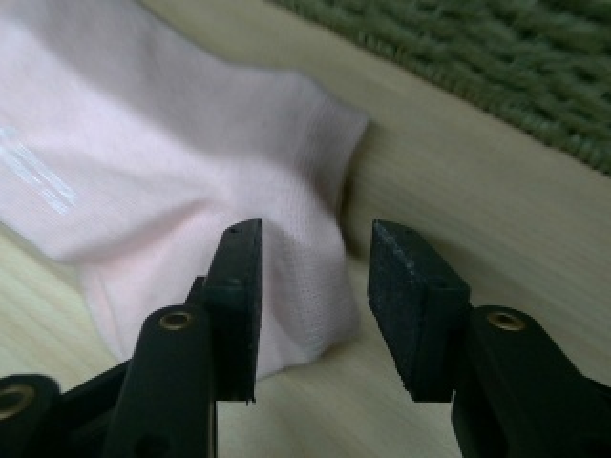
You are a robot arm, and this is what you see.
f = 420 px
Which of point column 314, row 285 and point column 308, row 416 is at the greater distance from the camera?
point column 308, row 416
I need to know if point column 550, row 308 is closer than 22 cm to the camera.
yes
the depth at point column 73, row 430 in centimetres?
about 6 cm
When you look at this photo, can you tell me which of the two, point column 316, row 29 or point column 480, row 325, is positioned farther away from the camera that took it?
point column 316, row 29
